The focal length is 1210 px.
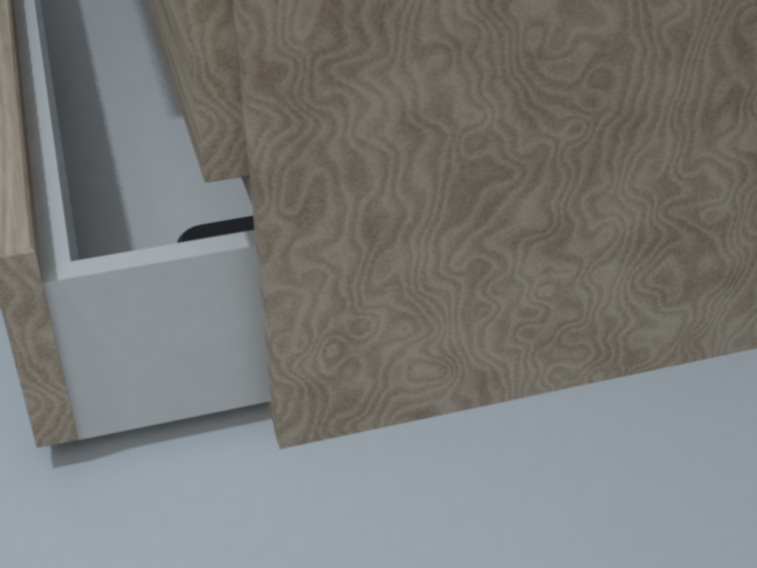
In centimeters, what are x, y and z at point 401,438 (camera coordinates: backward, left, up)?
(-36.9, -0.7, -4.7)

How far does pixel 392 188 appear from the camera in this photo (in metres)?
0.32

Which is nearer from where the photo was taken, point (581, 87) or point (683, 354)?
point (581, 87)

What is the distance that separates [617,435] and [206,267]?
0.13 meters

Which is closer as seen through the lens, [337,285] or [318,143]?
[318,143]

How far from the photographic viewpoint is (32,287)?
0.32 m

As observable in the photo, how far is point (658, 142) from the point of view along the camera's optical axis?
0.34 metres

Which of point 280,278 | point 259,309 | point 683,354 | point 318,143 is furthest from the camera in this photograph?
point 683,354

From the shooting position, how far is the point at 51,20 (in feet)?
1.98

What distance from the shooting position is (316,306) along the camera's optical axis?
340 mm

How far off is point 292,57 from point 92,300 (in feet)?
0.30

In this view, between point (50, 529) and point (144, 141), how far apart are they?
205mm

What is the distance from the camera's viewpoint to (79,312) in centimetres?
33.5

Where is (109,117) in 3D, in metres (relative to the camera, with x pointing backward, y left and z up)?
(-0.519, 0.116, 0.072)

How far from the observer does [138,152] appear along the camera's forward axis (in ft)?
1.62

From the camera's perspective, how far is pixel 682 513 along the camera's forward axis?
342 millimetres

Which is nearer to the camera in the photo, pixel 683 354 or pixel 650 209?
pixel 650 209

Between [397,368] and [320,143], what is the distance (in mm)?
83

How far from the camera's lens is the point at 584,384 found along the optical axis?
38.7 cm

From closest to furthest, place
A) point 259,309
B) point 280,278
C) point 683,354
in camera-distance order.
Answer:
point 280,278
point 259,309
point 683,354

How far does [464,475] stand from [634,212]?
92mm

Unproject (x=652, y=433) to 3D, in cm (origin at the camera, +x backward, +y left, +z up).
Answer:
(-36.9, -8.4, -4.6)

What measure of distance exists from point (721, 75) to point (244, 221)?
179 mm
